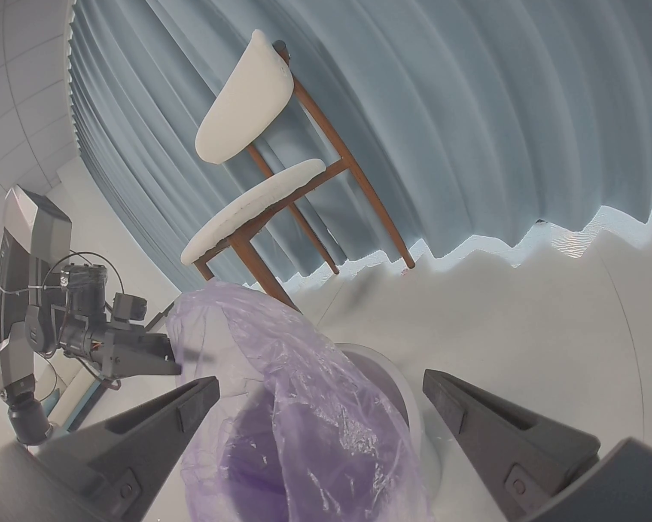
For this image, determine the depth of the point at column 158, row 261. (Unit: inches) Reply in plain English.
The estimated depth of the point at column 158, row 261 from the camera is 101.6 inches.
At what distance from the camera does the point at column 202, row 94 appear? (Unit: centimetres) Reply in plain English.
The z-distance from the camera to the point at column 202, row 94 is 65.0 centimetres.
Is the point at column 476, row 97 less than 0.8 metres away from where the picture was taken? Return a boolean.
true
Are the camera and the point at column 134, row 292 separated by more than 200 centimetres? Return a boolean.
true
